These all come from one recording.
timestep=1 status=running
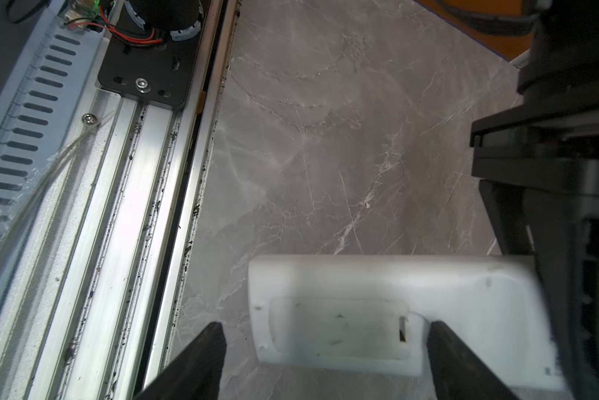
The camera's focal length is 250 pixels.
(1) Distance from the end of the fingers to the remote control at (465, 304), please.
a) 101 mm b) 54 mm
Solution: b
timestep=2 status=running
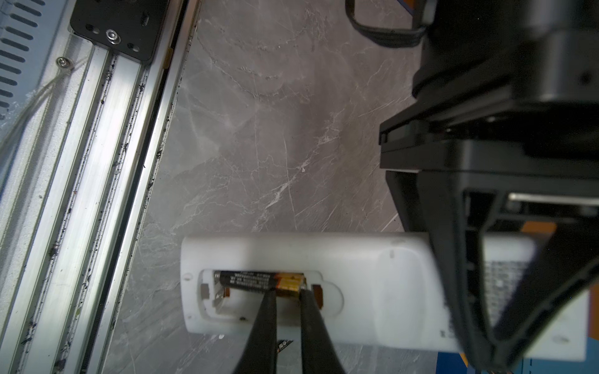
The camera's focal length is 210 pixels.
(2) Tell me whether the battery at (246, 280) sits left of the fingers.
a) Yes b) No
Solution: a
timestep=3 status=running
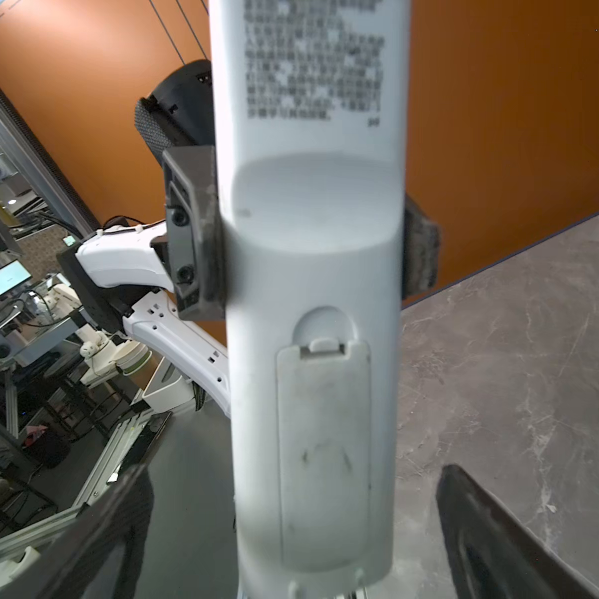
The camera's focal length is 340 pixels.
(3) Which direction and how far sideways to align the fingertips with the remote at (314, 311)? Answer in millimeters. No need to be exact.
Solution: Right 5 mm
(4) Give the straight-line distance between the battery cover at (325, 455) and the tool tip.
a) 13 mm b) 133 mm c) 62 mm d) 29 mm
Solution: a
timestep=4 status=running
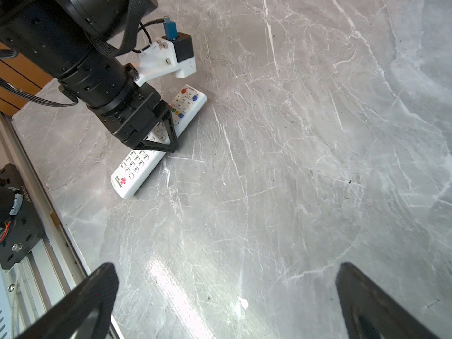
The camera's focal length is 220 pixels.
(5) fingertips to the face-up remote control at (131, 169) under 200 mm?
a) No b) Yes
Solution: a
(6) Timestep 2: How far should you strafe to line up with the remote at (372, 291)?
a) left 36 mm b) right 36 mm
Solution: b
